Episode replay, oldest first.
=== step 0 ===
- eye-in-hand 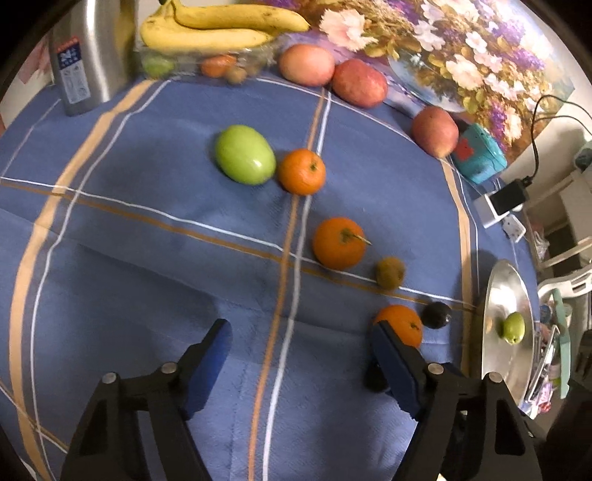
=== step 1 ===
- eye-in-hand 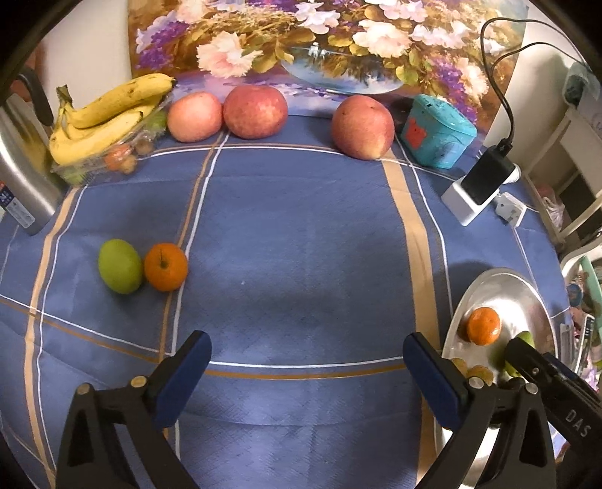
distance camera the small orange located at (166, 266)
147 millimetres
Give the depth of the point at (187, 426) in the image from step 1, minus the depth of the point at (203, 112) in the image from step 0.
-54 millimetres
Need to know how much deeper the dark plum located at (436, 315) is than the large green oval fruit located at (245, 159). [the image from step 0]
24 millimetres
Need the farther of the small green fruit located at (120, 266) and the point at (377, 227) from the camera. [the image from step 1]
the point at (377, 227)
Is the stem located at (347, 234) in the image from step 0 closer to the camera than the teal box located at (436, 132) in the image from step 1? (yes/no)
yes
